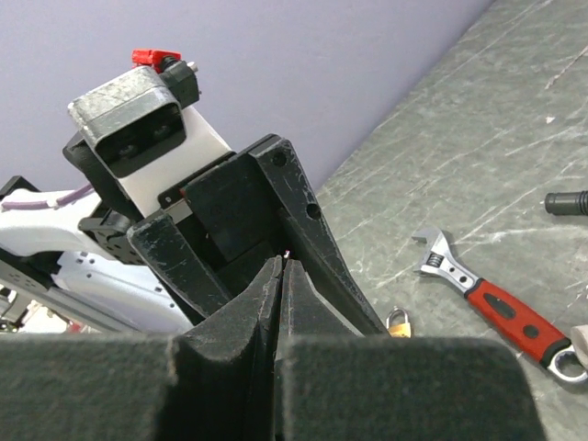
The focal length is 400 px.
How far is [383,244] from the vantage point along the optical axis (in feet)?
1.92

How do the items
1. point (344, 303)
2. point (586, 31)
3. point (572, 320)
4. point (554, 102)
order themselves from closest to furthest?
point (344, 303) → point (572, 320) → point (554, 102) → point (586, 31)

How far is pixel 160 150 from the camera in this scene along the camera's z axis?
0.664 ft

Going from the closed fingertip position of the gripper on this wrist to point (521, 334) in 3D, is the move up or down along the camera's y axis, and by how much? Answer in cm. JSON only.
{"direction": "down", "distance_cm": 8.8}

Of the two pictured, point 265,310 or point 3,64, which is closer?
point 265,310

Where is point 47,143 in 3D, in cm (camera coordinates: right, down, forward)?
(-39.8, -12.4, 64.3)

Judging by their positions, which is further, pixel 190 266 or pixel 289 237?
pixel 289 237

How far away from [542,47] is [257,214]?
2.007 feet

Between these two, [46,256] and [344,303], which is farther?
[46,256]

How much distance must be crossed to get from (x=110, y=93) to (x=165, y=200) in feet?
0.20

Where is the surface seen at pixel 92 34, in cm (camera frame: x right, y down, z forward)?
(-30.7, -28.3, 60.4)

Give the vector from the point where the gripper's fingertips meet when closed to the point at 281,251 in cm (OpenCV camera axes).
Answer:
(-0.4, 0.0, 8.8)

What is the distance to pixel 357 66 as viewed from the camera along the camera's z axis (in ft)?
2.51

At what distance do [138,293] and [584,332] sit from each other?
45.9cm

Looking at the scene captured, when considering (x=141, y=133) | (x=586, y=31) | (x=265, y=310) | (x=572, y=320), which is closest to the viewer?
(x=265, y=310)

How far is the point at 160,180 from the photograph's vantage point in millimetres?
209

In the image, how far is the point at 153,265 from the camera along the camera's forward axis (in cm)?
18.8

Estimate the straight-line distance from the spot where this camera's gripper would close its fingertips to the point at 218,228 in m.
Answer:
0.08

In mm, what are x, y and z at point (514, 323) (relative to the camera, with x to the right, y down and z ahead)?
(211, 99, 375)

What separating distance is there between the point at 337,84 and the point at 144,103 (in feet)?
2.12

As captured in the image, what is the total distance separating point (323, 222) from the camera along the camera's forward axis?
21.3 centimetres

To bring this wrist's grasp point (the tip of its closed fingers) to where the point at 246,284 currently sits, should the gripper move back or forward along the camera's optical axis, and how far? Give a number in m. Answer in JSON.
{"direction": "forward", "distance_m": 0.080}

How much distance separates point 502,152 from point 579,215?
0.15 meters

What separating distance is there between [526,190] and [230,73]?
499 millimetres

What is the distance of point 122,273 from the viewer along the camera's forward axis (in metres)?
0.50

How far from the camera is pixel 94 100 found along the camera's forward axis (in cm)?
16.8

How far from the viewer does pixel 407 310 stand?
488 millimetres
